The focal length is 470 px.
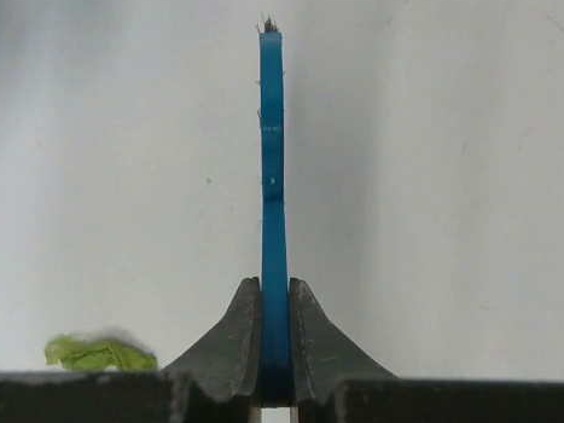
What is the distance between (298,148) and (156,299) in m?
0.204

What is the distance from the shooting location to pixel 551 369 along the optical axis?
0.349 metres

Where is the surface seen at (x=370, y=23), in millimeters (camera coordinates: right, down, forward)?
(75, -161, 407)

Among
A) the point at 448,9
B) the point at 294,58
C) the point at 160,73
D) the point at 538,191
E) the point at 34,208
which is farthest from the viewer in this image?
the point at 34,208

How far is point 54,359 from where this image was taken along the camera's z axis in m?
0.495

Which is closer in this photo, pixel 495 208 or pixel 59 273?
pixel 495 208

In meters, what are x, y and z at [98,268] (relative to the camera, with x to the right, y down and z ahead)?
(-0.193, 0.059, 0.486)

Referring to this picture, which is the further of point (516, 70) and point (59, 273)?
point (59, 273)

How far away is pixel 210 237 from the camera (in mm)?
446

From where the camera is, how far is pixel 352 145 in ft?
1.334

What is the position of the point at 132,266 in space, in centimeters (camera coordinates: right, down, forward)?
(-15.3, 5.5, 47.3)

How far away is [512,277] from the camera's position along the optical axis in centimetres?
36.0

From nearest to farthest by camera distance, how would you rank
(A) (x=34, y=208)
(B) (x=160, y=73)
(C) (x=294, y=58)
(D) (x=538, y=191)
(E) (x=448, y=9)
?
1. (D) (x=538, y=191)
2. (E) (x=448, y=9)
3. (C) (x=294, y=58)
4. (B) (x=160, y=73)
5. (A) (x=34, y=208)

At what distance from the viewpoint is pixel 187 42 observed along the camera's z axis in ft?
1.529

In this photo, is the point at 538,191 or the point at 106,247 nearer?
the point at 538,191

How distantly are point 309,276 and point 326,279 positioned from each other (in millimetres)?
15

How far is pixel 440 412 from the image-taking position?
0.104 feet

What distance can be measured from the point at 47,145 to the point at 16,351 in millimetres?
234

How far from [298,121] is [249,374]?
364 millimetres

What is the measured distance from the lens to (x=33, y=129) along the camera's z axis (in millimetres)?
526

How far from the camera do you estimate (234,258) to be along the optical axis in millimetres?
436

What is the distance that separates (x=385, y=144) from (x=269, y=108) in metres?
0.249

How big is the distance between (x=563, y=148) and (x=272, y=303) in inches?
12.89
